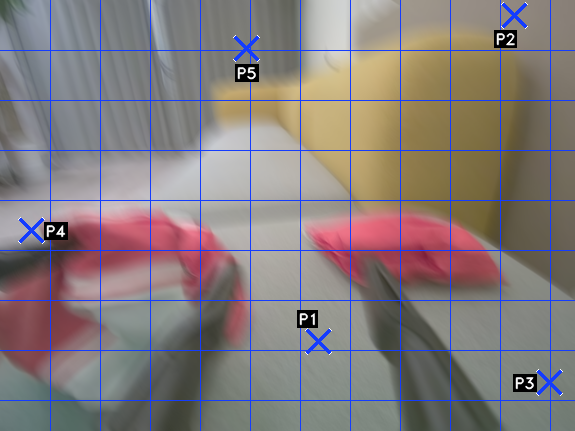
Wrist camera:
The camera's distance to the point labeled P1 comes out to 25.7 cm.
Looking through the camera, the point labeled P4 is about 164.7 cm away.
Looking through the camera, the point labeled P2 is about 67.4 cm away.
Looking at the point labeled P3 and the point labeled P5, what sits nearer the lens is the point labeled P3.
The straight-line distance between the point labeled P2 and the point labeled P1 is 83.7 cm.
